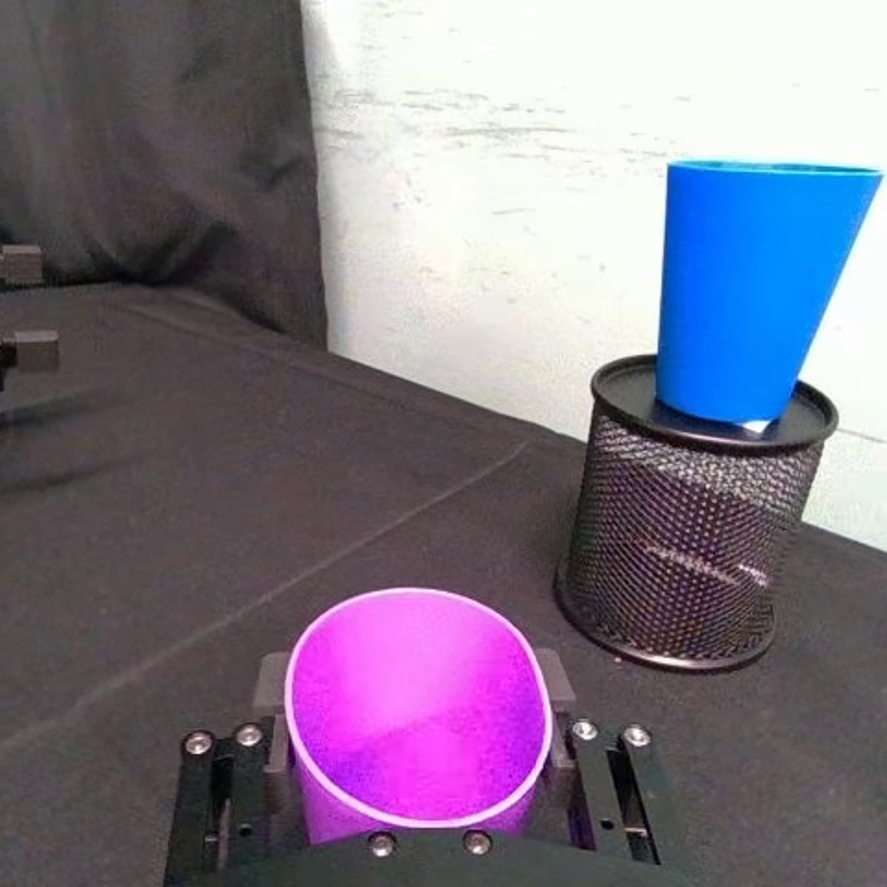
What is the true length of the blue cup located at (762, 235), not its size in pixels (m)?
0.084

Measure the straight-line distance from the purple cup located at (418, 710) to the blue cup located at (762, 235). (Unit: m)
0.173

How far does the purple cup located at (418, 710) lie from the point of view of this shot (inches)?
6.7

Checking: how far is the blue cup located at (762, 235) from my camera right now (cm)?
21.8

